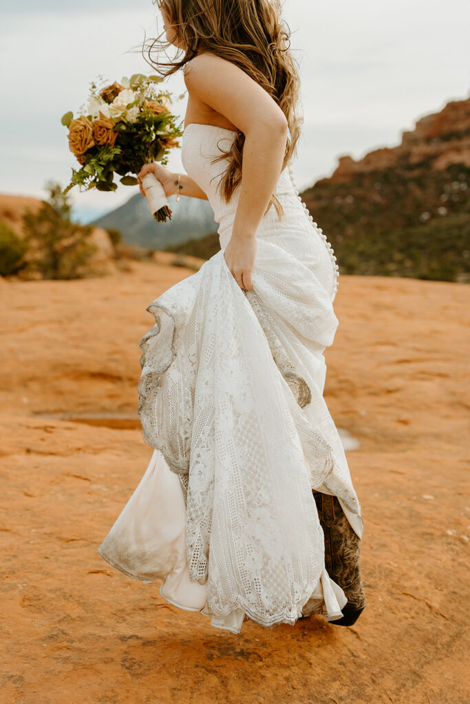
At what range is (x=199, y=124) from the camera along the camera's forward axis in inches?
72.9

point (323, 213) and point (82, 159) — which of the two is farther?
point (323, 213)

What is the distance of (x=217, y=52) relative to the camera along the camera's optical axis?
1.71 m

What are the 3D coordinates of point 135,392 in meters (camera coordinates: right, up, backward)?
(-0.96, -0.39, -5.89)

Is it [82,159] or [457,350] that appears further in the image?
[457,350]

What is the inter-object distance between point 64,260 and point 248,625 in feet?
50.1

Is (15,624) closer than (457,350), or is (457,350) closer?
(15,624)

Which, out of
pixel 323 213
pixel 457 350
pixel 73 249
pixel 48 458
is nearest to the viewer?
pixel 48 458

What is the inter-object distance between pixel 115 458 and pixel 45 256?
13.2m

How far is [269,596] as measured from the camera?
1.65m

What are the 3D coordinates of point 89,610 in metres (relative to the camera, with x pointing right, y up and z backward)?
(-0.53, -0.94, -2.20)

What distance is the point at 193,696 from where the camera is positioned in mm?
1746

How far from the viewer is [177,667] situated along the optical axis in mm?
1878

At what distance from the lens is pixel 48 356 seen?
21.2ft

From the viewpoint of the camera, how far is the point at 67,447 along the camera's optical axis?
13.3 feet

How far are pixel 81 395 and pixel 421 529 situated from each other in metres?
3.72

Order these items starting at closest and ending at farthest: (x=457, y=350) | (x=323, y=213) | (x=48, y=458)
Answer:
(x=48, y=458)
(x=457, y=350)
(x=323, y=213)

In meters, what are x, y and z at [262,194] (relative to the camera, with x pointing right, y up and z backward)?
(0.08, 0.44, -1.71)

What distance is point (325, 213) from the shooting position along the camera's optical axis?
4103 cm

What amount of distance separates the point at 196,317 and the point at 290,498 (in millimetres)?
584

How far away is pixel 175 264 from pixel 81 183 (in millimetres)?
20008

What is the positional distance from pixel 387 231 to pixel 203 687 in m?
34.1

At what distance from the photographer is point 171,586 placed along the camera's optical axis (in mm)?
1810
